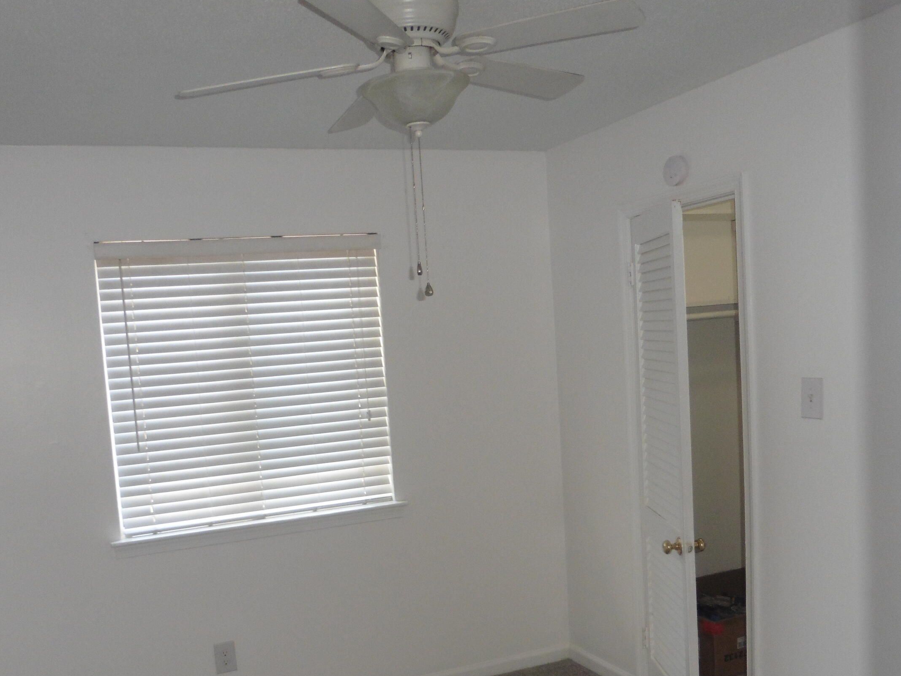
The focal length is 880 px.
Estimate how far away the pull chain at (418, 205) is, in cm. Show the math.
Edges: (416, 133), (422, 295)
True size ≈ 37.8 cm
Size in pixels = √((422 − 416)² + (295 − 133)²) = 162 px
Distance from the camera = focal length × true size ÷ size in pixels = 880 × 37.8 ÷ 162 = 205.3 cm
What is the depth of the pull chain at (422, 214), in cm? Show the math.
Edges: (413, 138), (427, 297)
True size ≈ 37.6 cm
Size in pixels = √((427 − 413)² + (297 − 138)²) = 160 px
Distance from the camera = focal length × true size ÷ size in pixels = 880 × 37.6 ÷ 160 = 206.8 cm
